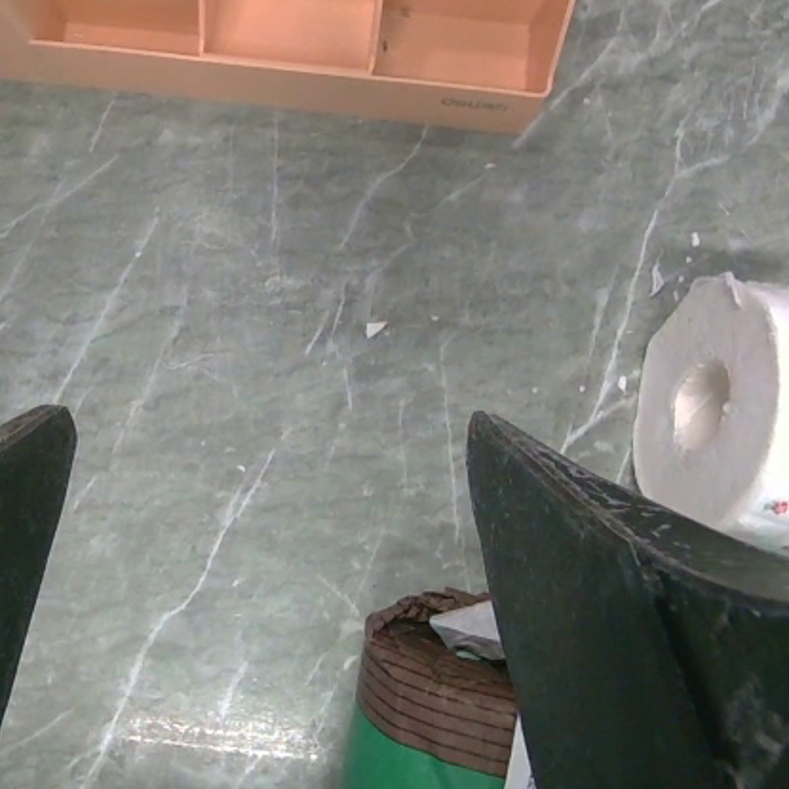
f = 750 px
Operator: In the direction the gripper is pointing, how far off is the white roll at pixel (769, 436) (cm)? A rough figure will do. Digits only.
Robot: 6
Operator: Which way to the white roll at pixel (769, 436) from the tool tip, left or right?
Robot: right
